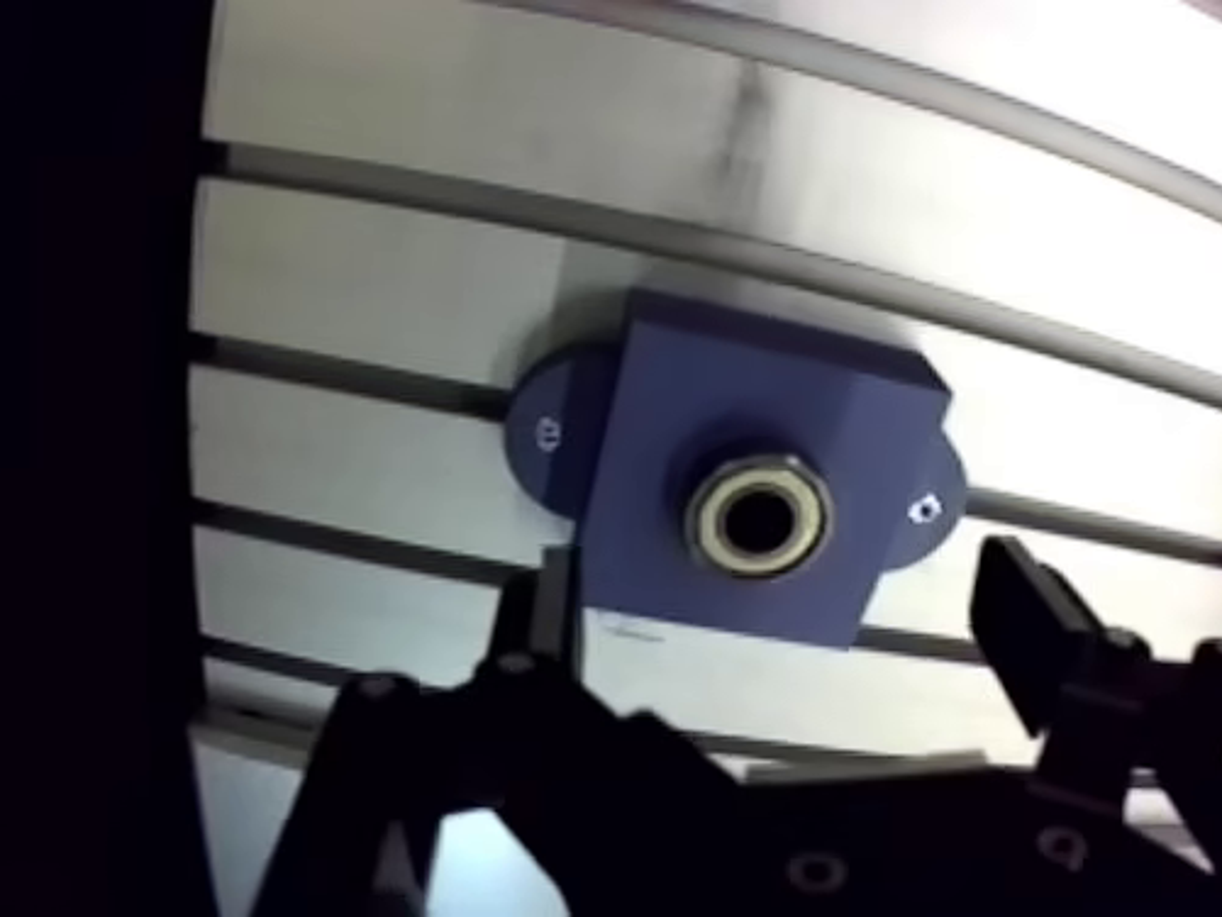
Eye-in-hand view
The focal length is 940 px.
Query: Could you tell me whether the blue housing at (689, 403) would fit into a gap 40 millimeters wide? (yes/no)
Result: no
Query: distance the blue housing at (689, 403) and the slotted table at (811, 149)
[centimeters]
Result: 6.4 centimeters
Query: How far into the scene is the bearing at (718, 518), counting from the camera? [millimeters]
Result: 207 millimeters
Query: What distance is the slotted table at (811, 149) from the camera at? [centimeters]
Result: 19.9 centimeters
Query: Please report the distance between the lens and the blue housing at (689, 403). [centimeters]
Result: 20.2 centimeters
